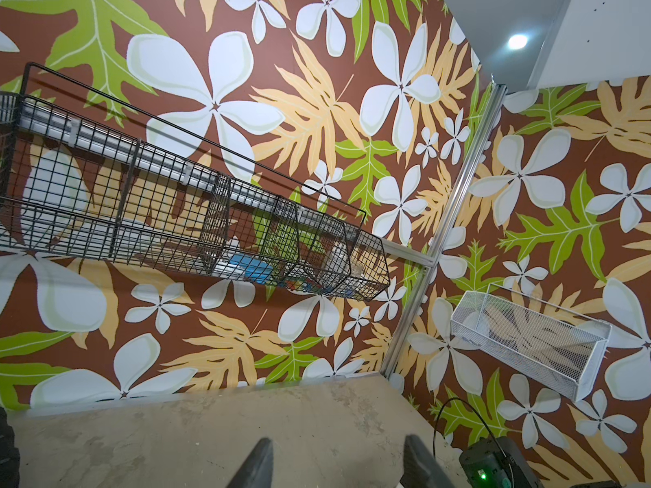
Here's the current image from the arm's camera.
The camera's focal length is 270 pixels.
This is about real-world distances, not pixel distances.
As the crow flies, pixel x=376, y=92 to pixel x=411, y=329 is 673mm.
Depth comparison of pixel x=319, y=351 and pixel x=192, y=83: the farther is pixel x=319, y=351.
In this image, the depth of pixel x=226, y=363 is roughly 592mm.
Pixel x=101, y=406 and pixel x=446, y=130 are 911mm apart.
